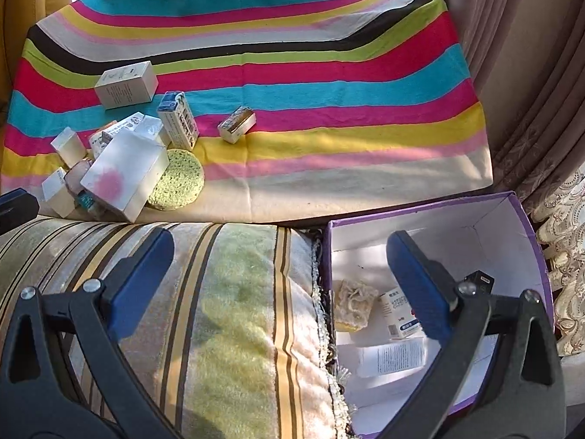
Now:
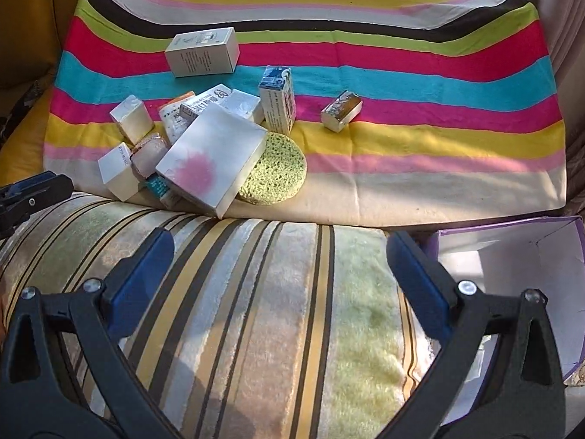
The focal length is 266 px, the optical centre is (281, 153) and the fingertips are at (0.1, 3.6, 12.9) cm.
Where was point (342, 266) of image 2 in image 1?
[217, 251]
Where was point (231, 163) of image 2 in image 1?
[135, 175]
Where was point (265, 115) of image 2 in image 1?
[169, 134]
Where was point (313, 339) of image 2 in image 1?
[182, 308]
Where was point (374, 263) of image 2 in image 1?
[252, 250]
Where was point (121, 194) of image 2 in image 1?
[61, 212]
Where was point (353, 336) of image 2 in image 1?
[218, 307]
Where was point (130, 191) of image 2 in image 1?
[68, 208]
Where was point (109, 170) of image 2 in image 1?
[50, 191]
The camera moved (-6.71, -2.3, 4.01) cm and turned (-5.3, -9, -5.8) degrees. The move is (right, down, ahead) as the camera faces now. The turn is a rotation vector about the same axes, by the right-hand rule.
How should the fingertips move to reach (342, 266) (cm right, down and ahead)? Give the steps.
Same point in image 1: (217, 251)
Lens distortion: too large to triangulate
Depth by eye ≈ 16.9 cm
Right of the camera ≈ 4.2 cm
Down from the camera ≈ 7.8 cm
From the fingertips = (right, down, depth) − fingertips = (4.2, 7.8, 16.9) − (0.1, 3.6, 12.9) = (4.1, 4.2, 4.0) cm
Between the fingers? no
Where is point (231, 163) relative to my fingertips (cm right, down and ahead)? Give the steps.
Same point in image 1: (135, 175)
Lens distortion: too large to triangulate
Depth by eye ≈ 22.2 cm
Right of the camera = (x − centre x) × depth / focal length = (231 − 281) × 22.2 / 266 = -4.2 cm
Down from the camera = (y − centre y) × depth / focal length = (163 − 153) × 22.2 / 266 = 0.8 cm
From the fingertips = (right, down, depth) − fingertips = (-4.2, 0.8, 22.2) − (0.1, 3.6, 12.9) = (-4.3, -2.8, 9.3) cm
Between the fingers? no
